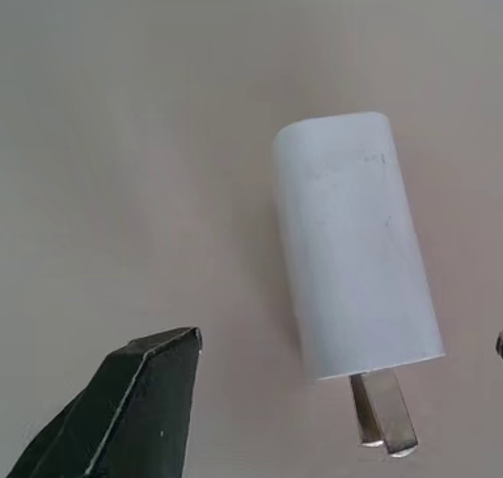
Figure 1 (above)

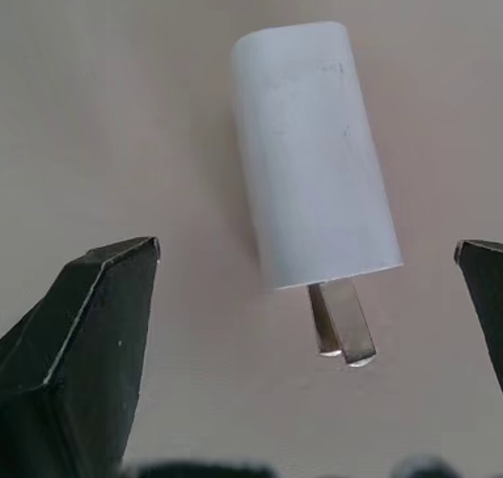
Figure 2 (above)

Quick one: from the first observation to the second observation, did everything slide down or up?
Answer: up
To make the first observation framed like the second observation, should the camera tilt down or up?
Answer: down
